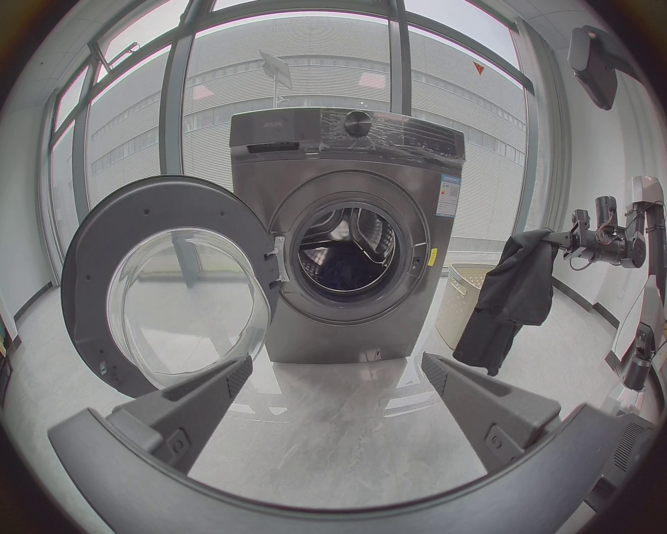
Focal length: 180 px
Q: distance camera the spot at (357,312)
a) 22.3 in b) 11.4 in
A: a
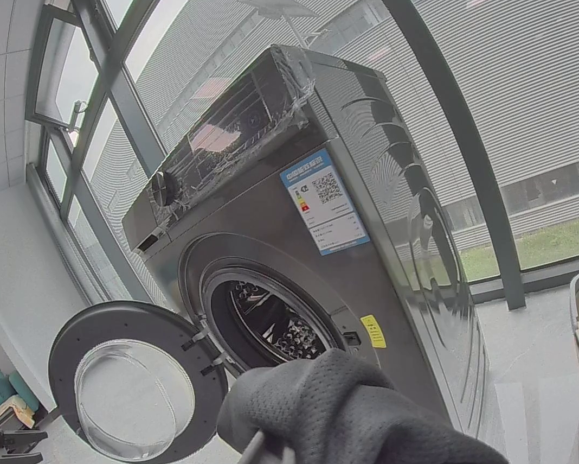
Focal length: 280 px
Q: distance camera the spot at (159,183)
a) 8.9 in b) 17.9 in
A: b
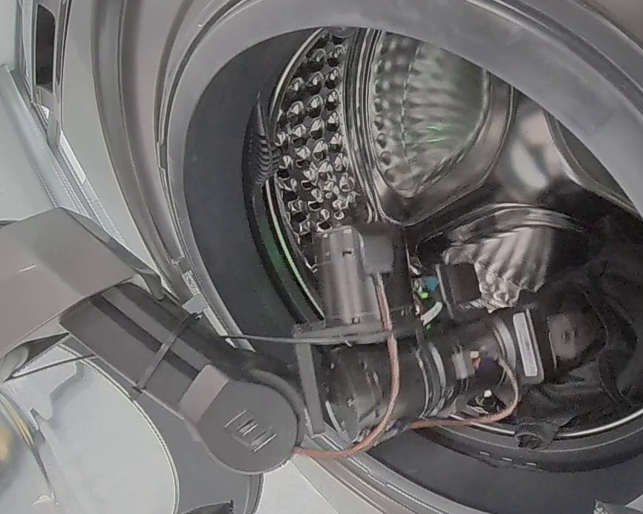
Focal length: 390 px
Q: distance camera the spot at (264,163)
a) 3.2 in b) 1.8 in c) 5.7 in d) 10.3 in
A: d
